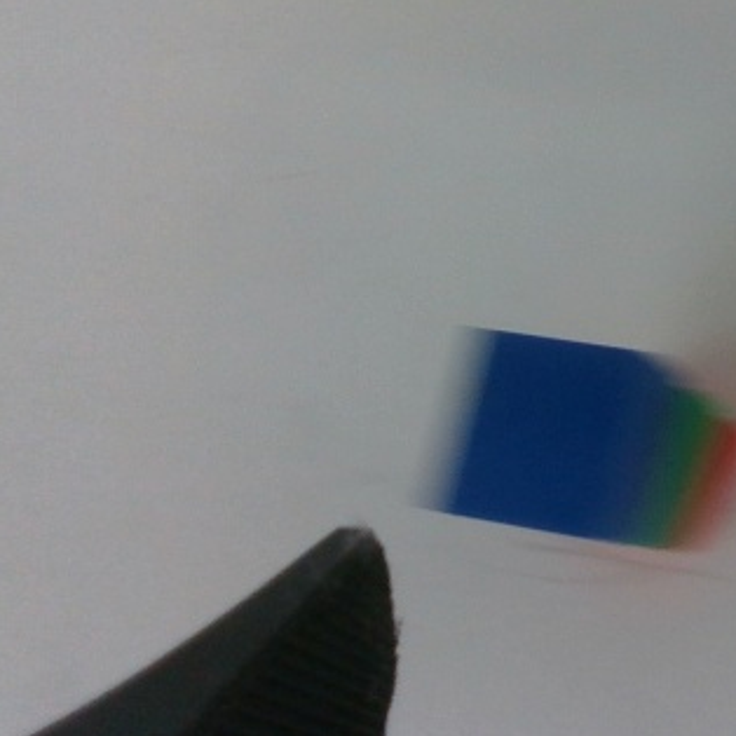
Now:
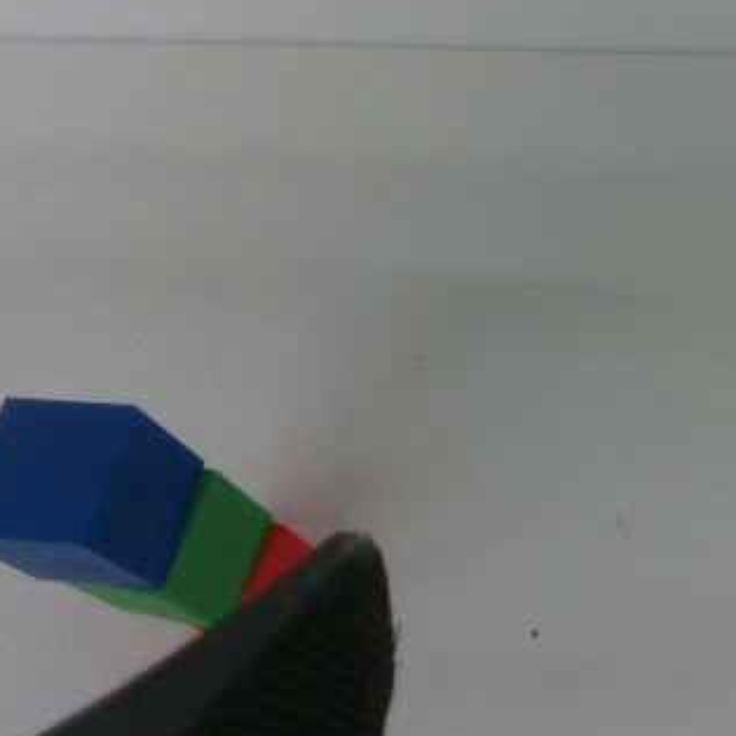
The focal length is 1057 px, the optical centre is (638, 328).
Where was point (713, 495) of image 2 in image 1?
out of view
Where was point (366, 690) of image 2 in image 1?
on the gripper
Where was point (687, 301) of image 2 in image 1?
out of view
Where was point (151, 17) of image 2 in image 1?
out of view
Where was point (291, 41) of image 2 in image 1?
out of view
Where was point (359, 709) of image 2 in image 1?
on the gripper
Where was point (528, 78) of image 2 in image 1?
out of view
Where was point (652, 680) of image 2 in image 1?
out of view
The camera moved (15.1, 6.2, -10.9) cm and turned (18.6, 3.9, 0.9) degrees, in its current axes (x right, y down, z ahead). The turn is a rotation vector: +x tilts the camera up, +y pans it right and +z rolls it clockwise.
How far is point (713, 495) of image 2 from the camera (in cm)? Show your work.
In image 1: out of view, so can't triangulate
Estimated depth ~ 47.9 cm
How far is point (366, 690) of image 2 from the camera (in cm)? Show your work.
In image 1: it moves with the camera, so can't triangulate
Estimated depth ~ 11.2 cm
